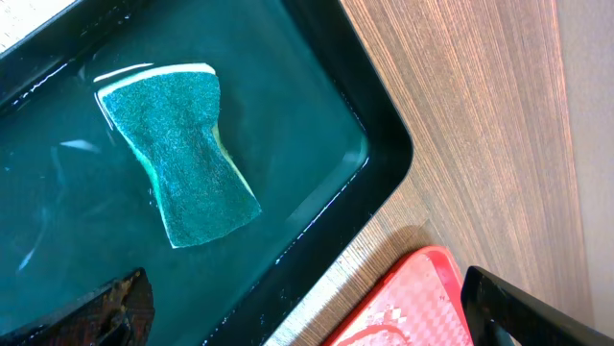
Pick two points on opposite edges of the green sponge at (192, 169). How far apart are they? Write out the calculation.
Real size ≈ 9.0 cm
Edge pixels: (149, 70), (222, 236)
Size in the image = √((222 − 149)² + (236 − 70)²) = 181 px
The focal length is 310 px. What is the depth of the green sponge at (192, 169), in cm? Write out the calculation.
Distance from the camera = focal length × real size / size in the image = 310 × 9.0 / 181 = 15.4 cm
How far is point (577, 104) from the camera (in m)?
0.402
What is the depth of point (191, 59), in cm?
17.4
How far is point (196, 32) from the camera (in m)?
0.172
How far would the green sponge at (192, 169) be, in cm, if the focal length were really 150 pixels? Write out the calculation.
Distance from the camera = focal length × real size / size in the image = 150 × 9.0 / 181 = 7.5 cm
